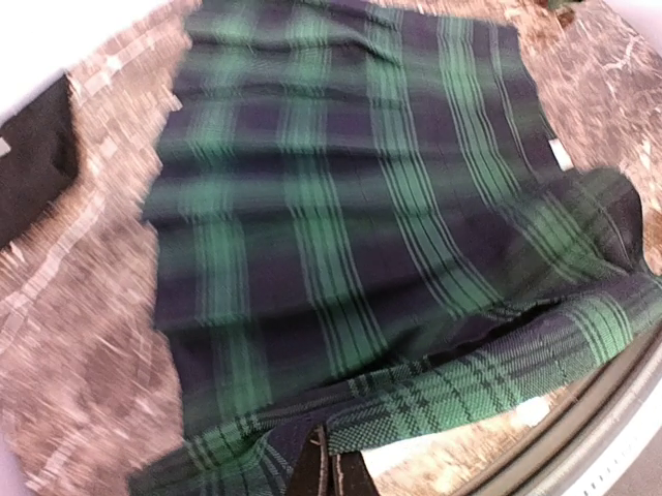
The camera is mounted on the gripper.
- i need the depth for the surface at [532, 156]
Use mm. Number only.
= 294
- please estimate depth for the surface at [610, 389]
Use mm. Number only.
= 239
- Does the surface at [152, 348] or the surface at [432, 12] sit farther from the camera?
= surface at [432, 12]
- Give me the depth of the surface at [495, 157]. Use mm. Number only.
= 295
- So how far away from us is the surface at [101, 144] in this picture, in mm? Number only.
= 350
